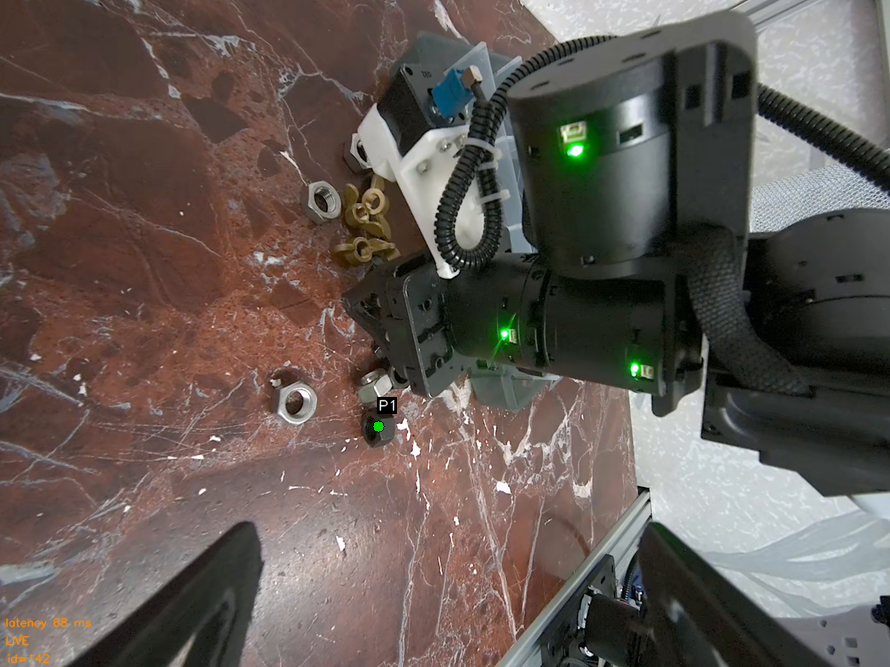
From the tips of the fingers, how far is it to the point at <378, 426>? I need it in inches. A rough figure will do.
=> around 7 in
